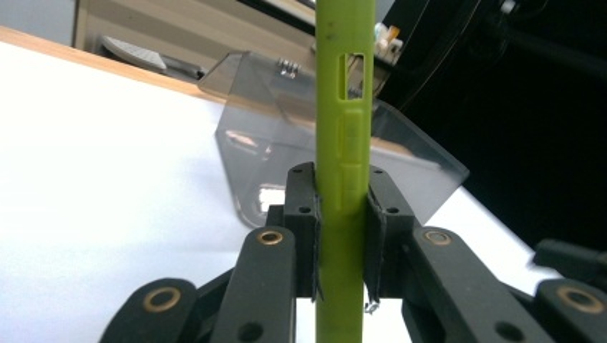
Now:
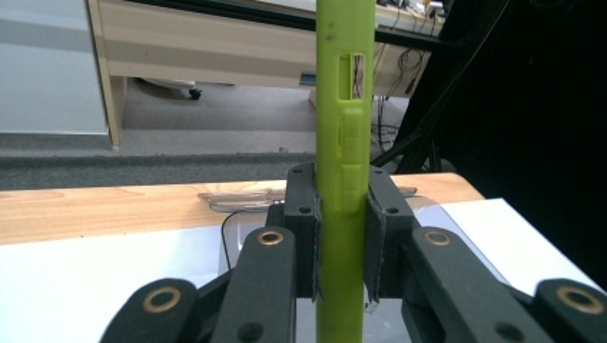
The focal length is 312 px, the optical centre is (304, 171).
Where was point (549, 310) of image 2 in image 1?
on the gripper
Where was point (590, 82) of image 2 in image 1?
[506, 120]
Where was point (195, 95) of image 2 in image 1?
hidden
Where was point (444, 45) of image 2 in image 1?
[401, 71]
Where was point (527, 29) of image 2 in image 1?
[465, 73]
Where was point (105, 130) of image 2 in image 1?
hidden
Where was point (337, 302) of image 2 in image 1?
moved
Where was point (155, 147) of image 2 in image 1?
hidden
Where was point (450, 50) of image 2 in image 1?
[404, 77]
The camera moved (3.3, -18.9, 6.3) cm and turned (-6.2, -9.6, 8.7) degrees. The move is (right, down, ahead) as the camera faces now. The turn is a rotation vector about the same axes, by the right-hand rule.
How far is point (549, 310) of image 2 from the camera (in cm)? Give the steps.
In image 1: it moves with the camera, so can't triangulate
Depth: about 5.5 cm
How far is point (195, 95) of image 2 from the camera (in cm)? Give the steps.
In image 1: hidden, so can't triangulate
Depth: about 179.9 cm
